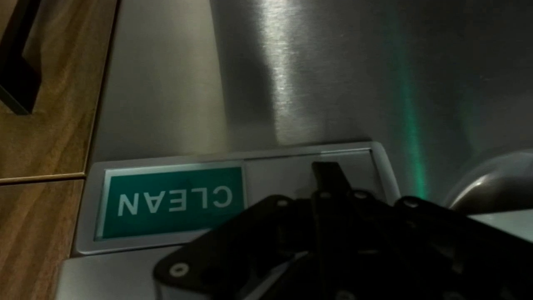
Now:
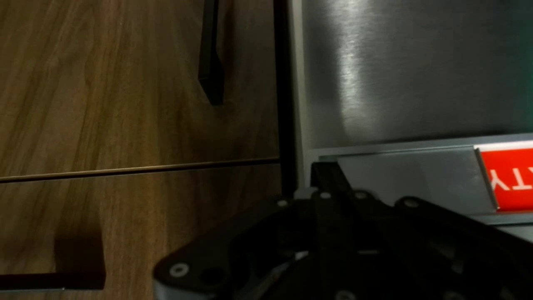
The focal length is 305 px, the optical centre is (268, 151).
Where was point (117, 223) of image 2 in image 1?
out of view
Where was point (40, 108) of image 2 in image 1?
out of view
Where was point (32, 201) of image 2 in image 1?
out of view
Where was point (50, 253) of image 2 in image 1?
out of view
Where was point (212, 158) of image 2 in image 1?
[1, 175]
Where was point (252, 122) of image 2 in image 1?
[61, 134]
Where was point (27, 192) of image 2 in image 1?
out of view
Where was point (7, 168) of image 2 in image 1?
out of view
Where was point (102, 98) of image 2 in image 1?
out of view
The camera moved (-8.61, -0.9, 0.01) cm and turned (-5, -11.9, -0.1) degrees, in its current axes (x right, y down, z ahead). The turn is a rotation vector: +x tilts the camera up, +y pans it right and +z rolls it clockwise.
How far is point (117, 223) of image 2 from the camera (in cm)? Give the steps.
Match in image 1: out of view, so can't triangulate
Depth: about 22.0 cm
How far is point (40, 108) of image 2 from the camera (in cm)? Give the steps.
Match in image 1: out of view, so can't triangulate
Depth: about 27.5 cm
